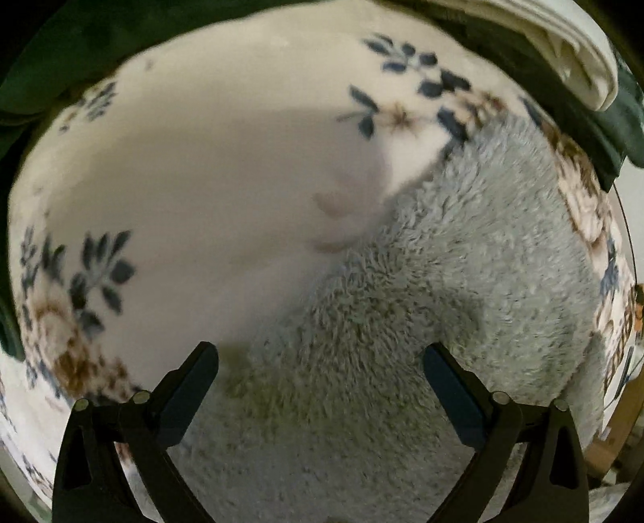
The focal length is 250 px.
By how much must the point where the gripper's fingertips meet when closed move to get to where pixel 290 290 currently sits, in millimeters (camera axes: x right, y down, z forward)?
(-15, -28, -14)

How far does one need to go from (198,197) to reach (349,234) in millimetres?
78

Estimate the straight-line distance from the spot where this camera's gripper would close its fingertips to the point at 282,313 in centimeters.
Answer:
3.0

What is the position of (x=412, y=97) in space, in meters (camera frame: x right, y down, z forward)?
(0.059, -0.113, 0.123)

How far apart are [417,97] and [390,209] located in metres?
0.087

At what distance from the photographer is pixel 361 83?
0.391 ft

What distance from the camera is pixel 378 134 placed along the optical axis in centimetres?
12.0

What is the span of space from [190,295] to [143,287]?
0.098ft

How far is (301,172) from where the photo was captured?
0.381ft

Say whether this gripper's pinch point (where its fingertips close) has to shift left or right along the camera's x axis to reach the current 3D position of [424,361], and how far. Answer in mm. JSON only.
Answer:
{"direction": "right", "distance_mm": 49}

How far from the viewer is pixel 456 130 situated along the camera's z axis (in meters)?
0.126

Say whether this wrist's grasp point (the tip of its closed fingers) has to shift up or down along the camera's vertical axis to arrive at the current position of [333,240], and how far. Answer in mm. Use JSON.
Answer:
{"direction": "up", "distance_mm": 52}

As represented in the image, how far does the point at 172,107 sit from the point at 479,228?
19.4cm

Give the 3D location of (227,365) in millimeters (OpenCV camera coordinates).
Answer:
(-47, 47, 111)

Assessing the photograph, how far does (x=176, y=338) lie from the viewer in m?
0.109

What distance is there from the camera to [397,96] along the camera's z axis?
122 millimetres

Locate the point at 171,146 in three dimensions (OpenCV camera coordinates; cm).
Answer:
(-8.4, -7.1, 10.7)

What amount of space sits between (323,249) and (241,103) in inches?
3.81

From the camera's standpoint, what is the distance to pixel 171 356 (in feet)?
0.355

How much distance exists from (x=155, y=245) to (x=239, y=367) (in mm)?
76

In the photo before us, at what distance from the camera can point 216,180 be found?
0.365 ft

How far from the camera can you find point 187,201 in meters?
0.109
